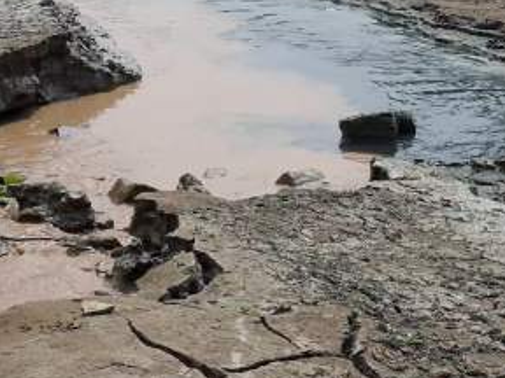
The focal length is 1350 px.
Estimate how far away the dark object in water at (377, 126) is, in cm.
593.4
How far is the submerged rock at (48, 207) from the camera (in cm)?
504.3
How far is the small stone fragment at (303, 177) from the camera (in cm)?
528.1
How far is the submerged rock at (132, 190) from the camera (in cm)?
527.3
